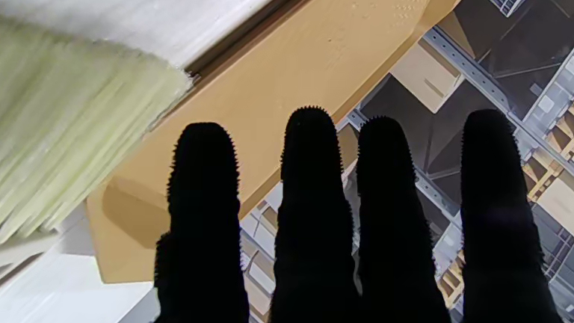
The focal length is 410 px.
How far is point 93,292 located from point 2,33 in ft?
0.738

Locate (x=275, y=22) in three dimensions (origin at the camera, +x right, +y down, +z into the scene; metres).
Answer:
(-0.006, -0.070, 0.202)

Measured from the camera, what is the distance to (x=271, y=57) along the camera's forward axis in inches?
8.85

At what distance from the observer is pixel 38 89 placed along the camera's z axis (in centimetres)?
12.3

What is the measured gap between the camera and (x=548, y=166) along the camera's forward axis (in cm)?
59.8

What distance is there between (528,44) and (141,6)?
0.650m

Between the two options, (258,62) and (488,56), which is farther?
(488,56)

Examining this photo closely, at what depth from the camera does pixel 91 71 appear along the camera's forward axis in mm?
134

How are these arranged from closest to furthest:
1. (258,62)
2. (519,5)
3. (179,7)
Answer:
(179,7)
(258,62)
(519,5)

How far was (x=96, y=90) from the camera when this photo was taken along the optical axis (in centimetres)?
14.0

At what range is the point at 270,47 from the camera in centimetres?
21.6

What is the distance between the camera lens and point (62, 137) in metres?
0.142

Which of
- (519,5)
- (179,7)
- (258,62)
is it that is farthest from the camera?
(519,5)

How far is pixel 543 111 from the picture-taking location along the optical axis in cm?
60.0

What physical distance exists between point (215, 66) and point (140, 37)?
5.0 cm

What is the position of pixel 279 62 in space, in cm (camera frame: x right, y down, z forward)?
(-0.4, -5.9, 23.7)

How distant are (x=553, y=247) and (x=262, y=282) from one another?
43.7 centimetres

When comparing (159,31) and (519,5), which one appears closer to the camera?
(159,31)

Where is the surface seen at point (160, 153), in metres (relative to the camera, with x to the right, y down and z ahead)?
(-0.063, -0.005, 0.214)

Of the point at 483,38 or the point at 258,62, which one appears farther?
the point at 483,38

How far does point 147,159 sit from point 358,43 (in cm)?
20.1

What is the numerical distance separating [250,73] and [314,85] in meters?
0.109

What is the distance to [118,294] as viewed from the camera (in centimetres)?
33.1
